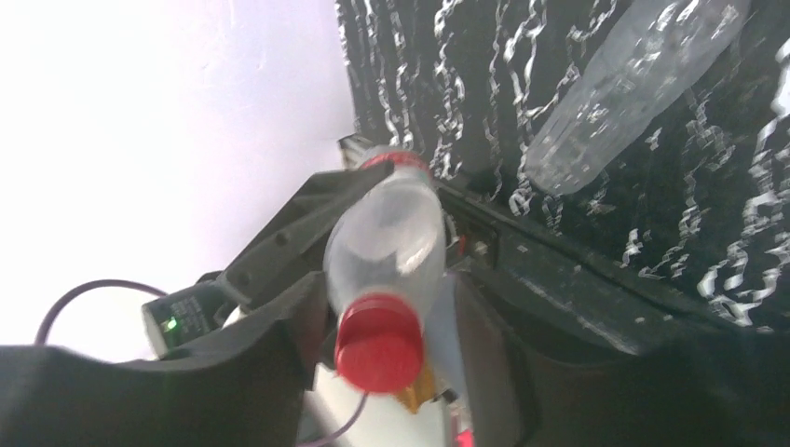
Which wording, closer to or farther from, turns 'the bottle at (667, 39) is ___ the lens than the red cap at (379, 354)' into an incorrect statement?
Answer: closer to
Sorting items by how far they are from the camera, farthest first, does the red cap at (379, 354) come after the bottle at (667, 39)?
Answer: yes
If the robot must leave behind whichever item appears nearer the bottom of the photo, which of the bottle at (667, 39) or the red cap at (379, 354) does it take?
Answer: the bottle
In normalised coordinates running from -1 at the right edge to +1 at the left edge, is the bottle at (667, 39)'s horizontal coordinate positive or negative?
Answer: negative
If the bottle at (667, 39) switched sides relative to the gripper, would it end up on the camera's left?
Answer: yes
